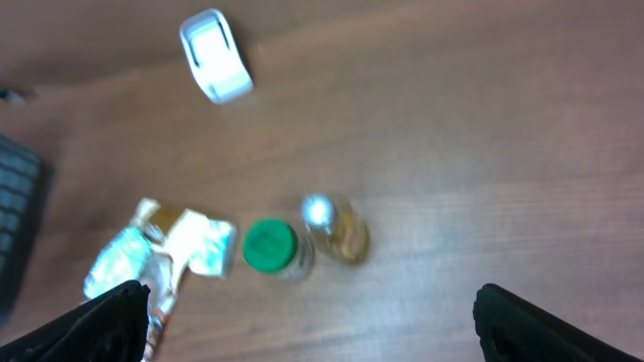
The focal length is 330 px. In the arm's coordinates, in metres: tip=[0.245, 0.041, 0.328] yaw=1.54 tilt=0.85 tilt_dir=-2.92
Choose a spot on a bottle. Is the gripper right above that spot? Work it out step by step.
Bottle: at (336, 227)
Where the gripper would land: (395, 309)
Offset right in the image ≈ -0.041 m
Offset up in the image ≈ 0.072 m
Image right, in the arm's axes = (cos(yaw), sin(yaw)) = (cos(1.54), sin(1.54)) = (0.031, 1.000)
Image up, in the arm's axes = (-sin(yaw), cos(yaw)) = (-1.000, 0.031)
Move = offset right × image right + offset up × image up = -0.041 × (0.031, 1.000) + 0.072 × (-1.000, 0.031) = (-0.073, -0.039) m
New position = tip + move = (0.245, 0.041) + (-0.073, -0.039) = (0.172, 0.002) m
Length of the move = √((-0.073)² + (-0.039)²) = 0.083 m
Lined up (within 0.02 m)? 0.083 ≥ 0.02, so no
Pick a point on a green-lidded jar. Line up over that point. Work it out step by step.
Green-lidded jar: at (278, 251)
Where the gripper would land: (395, 309)
Offset right in the image ≈ -0.124 m
Offset up in the image ≈ 0.061 m
Image right, in the arm's axes = (cos(yaw), sin(yaw)) = (cos(1.54), sin(1.54)) = (0.031, 1.000)
Image up, in the arm's axes = (-sin(yaw), cos(yaw)) = (-1.000, 0.031)
Move = offset right × image right + offset up × image up = -0.124 × (0.031, 1.000) + 0.061 × (-1.000, 0.031) = (-0.065, -0.122) m
New position = tip + move = (0.245, 0.041) + (-0.065, -0.122) = (0.180, -0.081) m
Length of the move = √((-0.065)² + (-0.122)²) = 0.138 m
Already lined up (within 0.02 m)? 0.138 ≥ 0.02, so no
